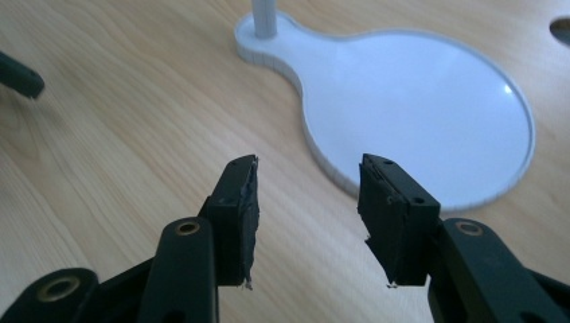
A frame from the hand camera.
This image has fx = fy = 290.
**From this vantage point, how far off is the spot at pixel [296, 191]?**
about 20.4 cm

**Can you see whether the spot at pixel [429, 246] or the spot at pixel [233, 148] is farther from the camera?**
the spot at pixel [233, 148]

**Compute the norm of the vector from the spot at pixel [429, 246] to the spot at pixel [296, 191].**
about 13.3 cm

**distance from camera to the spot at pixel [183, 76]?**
about 26.1 cm

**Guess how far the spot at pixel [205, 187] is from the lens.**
about 20.8 cm

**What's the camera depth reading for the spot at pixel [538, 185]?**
about 20.1 cm

